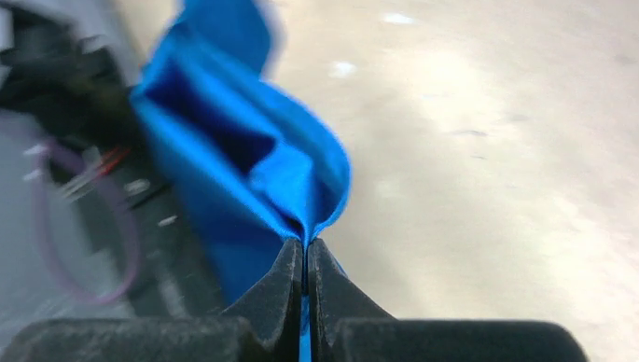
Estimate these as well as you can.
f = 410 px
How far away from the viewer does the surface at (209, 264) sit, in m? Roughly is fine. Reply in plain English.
It's roughly 0.37 meters from the lens.
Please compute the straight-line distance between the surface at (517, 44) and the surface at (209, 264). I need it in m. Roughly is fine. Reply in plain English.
approx 0.34 meters
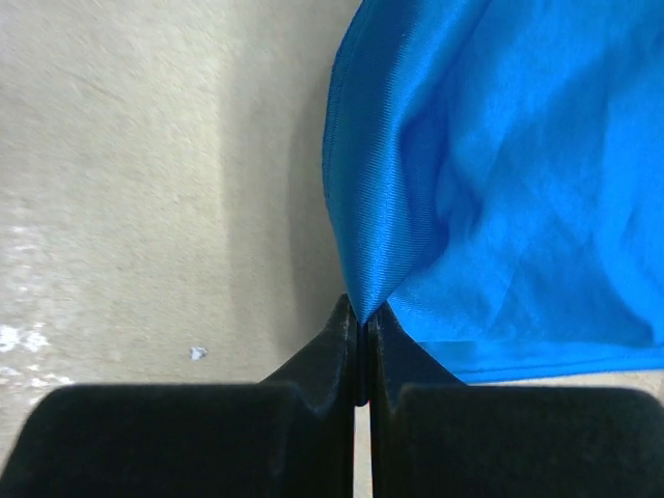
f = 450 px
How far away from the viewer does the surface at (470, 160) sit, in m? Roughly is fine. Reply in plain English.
It's roughly 0.18 meters from the lens.
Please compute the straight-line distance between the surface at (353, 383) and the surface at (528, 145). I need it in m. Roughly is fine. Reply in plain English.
approx 0.15 meters
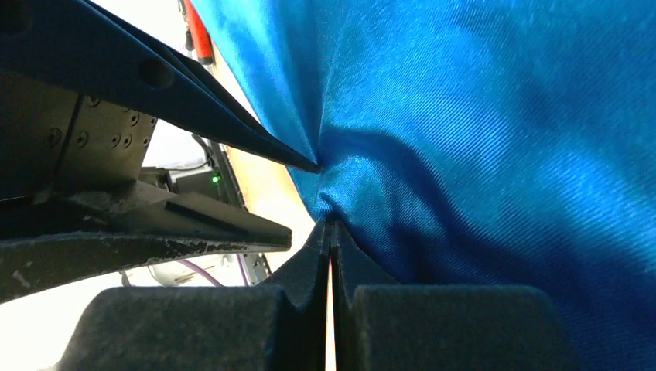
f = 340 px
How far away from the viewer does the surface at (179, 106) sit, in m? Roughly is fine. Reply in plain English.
It's roughly 0.10 meters from the lens.
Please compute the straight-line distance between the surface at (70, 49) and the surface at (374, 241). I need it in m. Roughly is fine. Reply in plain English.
approx 0.10 meters
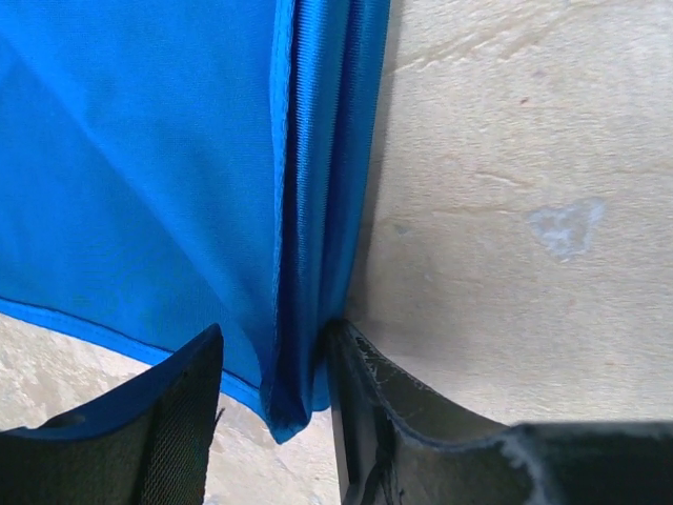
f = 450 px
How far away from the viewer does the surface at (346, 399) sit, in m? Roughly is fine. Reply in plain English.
It's roughly 0.13 meters from the lens.
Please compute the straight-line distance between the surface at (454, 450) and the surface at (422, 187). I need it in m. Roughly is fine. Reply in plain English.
approx 0.09 meters
